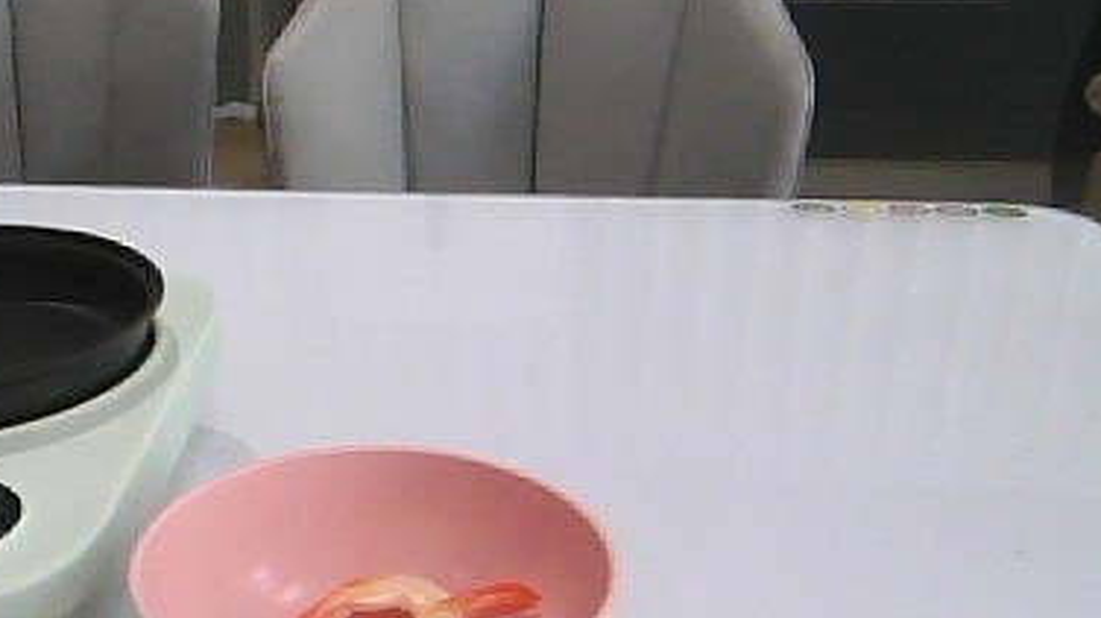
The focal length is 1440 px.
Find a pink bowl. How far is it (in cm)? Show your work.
Position in the image: (265, 540)
Edges: (136, 602), (590, 513)
Span in the image = √((590 - 136)² + (602 - 513)²) = 463 px
True span ≈ 13.3 cm
Distance from the camera = focal length × true span / span in the image = 1440 × 13.3 / 463 = 41.4 cm
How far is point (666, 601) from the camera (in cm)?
48.3
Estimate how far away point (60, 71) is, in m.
1.792
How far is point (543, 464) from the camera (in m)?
0.575
